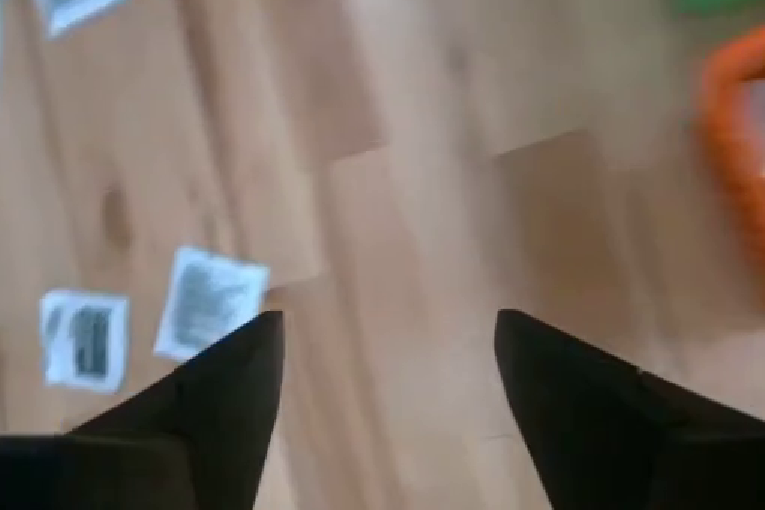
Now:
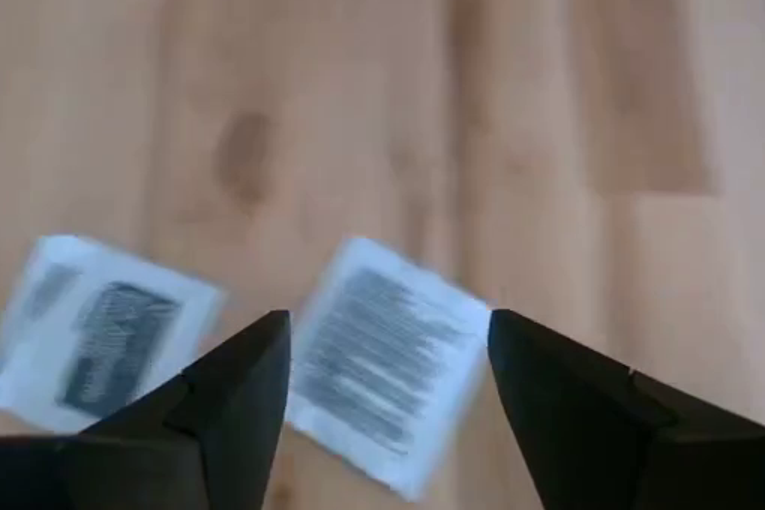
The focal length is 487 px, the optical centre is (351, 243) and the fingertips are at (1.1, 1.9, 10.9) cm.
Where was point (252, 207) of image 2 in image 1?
[127, 247]
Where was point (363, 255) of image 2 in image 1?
[187, 257]
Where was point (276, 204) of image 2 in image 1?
[138, 241]
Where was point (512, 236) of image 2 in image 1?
[263, 218]
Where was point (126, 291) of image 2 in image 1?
[84, 313]
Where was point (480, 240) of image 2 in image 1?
[246, 227]
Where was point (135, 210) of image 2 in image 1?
[74, 268]
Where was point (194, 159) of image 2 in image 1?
[91, 227]
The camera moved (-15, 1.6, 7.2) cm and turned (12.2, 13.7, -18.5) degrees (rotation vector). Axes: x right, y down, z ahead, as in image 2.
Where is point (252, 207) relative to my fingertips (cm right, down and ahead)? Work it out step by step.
Same point in image 1: (127, 247)
Lens distortion: small
Without the rotation = (127, 247) rotated by (-12.2, -13.7, 18.5) degrees = (-41, 255)
Shift in x = -41 - 252 = -293 px
Pixels from centre = -41 - 351 = -392 px
Depth = (focal length * move right - pixels from centre * move ahead) / shift = (487 * (-15) - (-392) * 7.2) / (-293) = (-7305 - (-2822.4)) / (-293) = -4482.6 / (-293) = 15.3 cm
Right of the camera = (x - centre x) * depth / focal length = (252 - 351) * 15.3 / 487 = -3.1 cm
Down from the camera = (y - centre y) * depth / focal length = (207 - 243) * 15.3 / 487 = -1.1 cm
From the fingertips = (right, down, depth) - fingertips = (-3.1, -1.1, 15.3) - (1.1, 1.9, 10.9) = (-4.2, -3.0, 4.4) cm
Between the fingers? no
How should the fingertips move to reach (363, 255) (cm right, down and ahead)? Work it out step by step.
Same point in image 1: (187, 257)
Lens distortion: small
Without the rotation = (187, 257) rotated by (-12.2, -13.7, 18.5) degrees = (27, 288)
Shift in x = 27 - 363 = -336 px
Pixels from centre = 27 - 351 = -324 px
Depth = (focal length * move right - pixels from centre * move ahead) / shift = (487 * (-15) - (-324) * 7.2) / (-336) = (-7305 - (-2332.8)) / (-336) = -4972.2 / (-336) = 14.8 cm
Right of the camera = (x - centre x) * depth / focal length = (363 - 351) * 14.8 / 487 = 0.4 cm
Down from the camera = (y - centre y) * depth / focal length = (255 - 243) * 14.8 / 487 = 0.4 cm
From the fingertips = (right, down, depth) - fingertips = (0.4, 0.4, 14.8) - (1.1, 1.9, 10.9) = (-0.7, -1.5, 3.9) cm
Between the fingers? no
